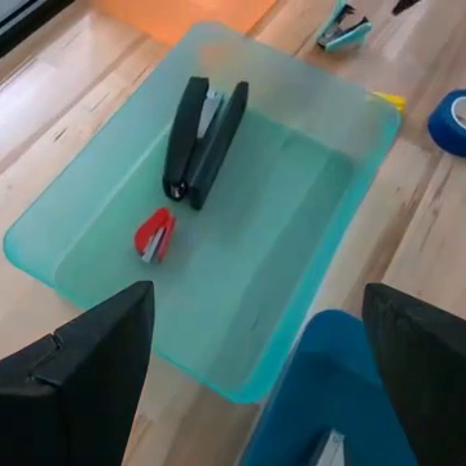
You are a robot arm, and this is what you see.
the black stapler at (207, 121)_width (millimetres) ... 51
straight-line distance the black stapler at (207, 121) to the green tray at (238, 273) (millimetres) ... 135
